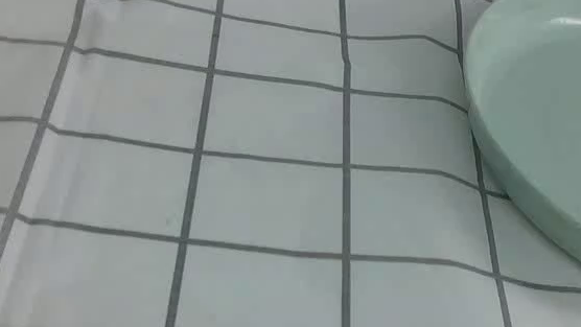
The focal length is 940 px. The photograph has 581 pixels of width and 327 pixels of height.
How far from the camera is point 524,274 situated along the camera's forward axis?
0.279 metres

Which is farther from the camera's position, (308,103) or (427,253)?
(308,103)

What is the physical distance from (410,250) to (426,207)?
0.81 inches

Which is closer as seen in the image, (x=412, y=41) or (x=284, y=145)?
(x=284, y=145)

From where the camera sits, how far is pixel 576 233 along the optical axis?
0.281 metres

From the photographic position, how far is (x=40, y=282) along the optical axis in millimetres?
246

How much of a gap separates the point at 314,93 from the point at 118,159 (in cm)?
7.6

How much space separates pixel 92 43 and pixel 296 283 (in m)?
0.119

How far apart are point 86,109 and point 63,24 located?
0.045m

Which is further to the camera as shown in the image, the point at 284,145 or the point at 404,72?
the point at 404,72

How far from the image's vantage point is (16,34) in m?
0.323

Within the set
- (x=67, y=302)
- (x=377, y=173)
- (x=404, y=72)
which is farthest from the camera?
(x=404, y=72)

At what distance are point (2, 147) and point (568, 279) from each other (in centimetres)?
17.2

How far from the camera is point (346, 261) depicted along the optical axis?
27.1 centimetres

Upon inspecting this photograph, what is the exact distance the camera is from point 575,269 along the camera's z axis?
0.939ft

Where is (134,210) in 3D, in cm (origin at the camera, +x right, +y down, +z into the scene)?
(-4.4, 1.4, 27.2)

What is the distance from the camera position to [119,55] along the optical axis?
0.326 metres

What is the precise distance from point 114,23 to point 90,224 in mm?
98

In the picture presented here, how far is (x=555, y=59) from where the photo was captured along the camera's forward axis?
14.29 inches

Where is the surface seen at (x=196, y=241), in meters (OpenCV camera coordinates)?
(-0.026, 0.022, 0.267)

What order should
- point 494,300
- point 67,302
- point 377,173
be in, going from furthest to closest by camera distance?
point 377,173, point 494,300, point 67,302

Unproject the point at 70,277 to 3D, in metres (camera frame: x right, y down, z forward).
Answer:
(-0.057, 0.030, 0.249)

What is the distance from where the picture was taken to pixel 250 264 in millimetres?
263
